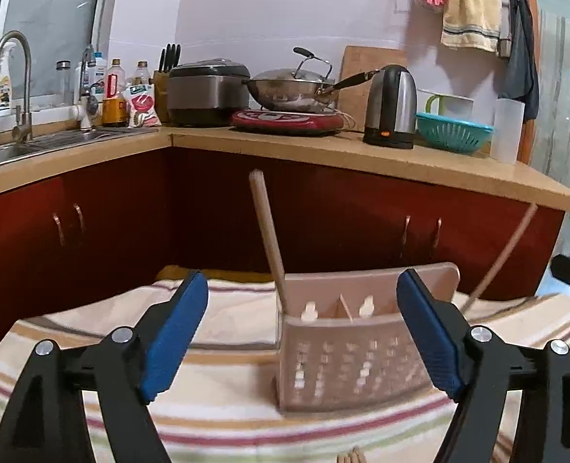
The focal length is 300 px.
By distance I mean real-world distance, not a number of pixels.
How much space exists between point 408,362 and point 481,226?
1.569ft

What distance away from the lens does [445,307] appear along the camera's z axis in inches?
3.46

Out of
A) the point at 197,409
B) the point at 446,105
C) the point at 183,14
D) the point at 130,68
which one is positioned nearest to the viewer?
the point at 197,409

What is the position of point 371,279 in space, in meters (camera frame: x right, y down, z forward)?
(0.081, 0.047, 0.271)

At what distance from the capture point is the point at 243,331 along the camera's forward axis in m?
0.399

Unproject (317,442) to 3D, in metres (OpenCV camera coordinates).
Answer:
(0.027, 0.210, 0.241)

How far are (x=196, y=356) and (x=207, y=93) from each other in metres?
0.824

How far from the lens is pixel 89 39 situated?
38.44 inches

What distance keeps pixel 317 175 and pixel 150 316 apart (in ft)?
2.057

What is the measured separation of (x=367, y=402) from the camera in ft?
0.891

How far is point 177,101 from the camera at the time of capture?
89.6cm

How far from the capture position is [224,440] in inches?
9.35

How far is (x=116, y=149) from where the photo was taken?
2.096 feet

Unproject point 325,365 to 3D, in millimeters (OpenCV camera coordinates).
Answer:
(33, 115, 234)

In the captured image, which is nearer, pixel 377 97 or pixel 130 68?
pixel 377 97

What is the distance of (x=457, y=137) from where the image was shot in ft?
2.522

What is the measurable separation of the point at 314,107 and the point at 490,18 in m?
0.780

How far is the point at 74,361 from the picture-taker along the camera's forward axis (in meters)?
0.070

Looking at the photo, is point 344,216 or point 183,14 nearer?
point 344,216

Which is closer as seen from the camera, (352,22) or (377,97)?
(377,97)

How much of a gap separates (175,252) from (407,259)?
2.349 feet

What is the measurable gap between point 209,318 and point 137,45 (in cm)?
135.9

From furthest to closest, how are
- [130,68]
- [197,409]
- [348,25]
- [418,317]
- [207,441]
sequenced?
[130,68], [348,25], [197,409], [207,441], [418,317]
